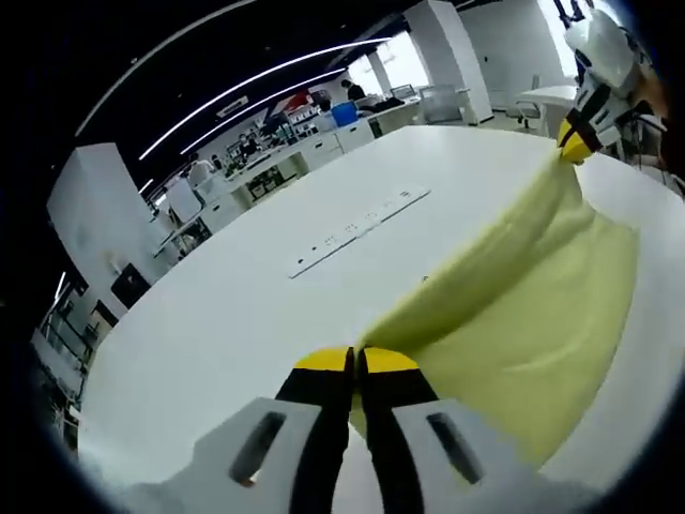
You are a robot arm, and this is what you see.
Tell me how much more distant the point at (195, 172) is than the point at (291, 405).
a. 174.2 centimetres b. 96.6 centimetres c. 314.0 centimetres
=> c
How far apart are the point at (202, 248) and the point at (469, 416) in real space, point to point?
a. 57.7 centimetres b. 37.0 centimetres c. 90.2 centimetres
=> c
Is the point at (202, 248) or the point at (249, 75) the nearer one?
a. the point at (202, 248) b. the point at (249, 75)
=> a
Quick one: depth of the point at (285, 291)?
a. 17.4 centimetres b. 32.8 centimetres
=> b
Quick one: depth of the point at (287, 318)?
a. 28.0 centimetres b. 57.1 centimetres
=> a
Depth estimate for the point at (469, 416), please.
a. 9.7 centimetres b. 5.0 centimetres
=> b
